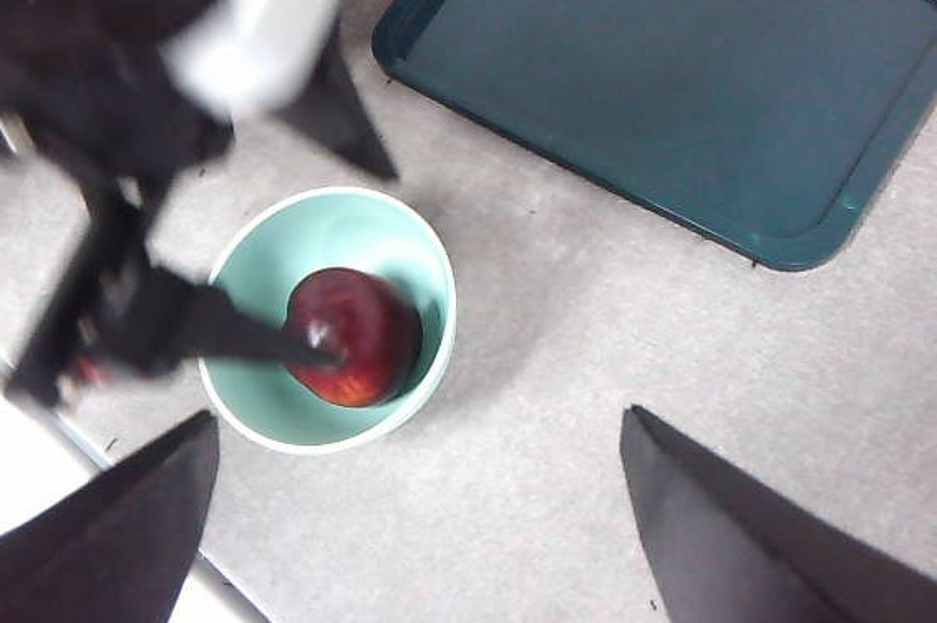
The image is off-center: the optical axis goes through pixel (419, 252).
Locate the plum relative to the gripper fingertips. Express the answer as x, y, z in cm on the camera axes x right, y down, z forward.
(-2.6, 0.6, 18.9)
